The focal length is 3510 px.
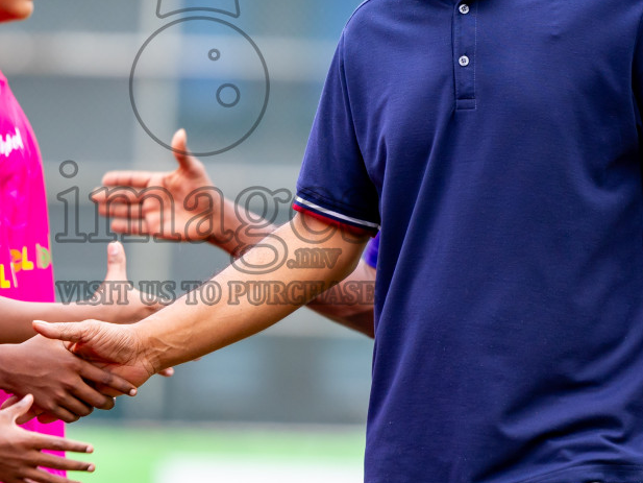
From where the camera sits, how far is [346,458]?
22.2m

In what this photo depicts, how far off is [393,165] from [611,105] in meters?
0.47

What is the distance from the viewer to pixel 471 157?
6678 mm

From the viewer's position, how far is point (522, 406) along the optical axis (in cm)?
651

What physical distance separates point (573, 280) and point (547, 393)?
0.22 metres

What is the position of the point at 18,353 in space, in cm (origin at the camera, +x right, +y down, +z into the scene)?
(-65, 24, 753)

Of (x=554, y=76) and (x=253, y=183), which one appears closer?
(x=554, y=76)

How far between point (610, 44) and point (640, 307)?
0.50m

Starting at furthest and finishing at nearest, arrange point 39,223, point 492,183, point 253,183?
point 253,183
point 39,223
point 492,183

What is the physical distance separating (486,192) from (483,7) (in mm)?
429

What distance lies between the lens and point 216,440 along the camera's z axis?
22.7 m

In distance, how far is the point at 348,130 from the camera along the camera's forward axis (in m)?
7.27

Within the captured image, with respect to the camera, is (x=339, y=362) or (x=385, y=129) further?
(x=339, y=362)

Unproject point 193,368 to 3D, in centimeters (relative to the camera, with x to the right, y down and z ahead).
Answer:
(-97, 97, 2671)

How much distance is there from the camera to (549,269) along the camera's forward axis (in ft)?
21.5

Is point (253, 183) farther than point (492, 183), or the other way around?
point (253, 183)

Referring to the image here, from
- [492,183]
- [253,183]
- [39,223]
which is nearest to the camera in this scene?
[492,183]

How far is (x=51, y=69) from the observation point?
25989 millimetres

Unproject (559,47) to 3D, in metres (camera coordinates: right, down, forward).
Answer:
(0.45, -0.37, 6.67)

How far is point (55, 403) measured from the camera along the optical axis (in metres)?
7.62

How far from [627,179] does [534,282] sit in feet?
0.96

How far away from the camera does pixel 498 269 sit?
659cm

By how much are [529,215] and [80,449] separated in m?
0.96
